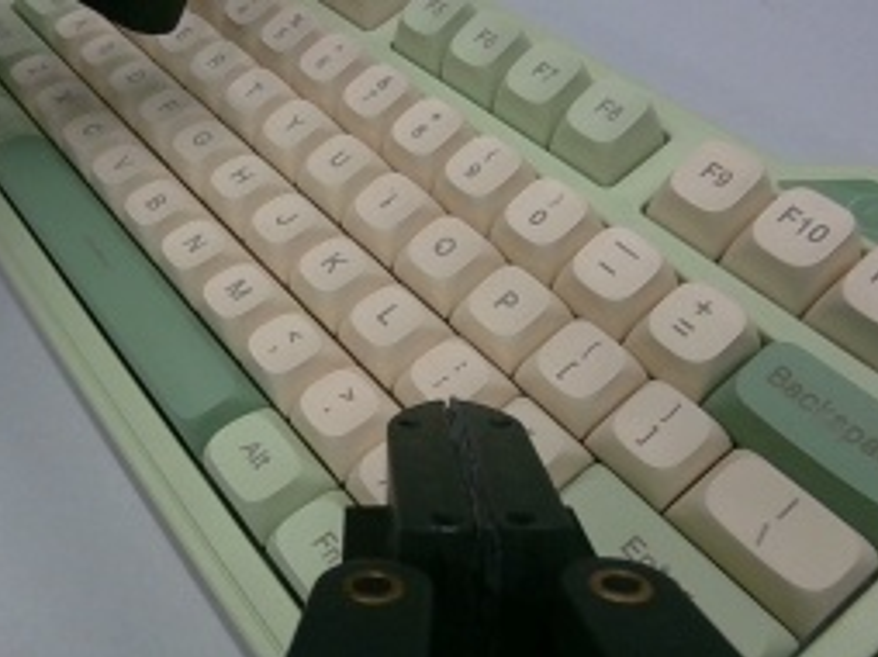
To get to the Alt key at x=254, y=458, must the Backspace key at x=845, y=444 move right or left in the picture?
left
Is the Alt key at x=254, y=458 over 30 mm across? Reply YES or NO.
NO.
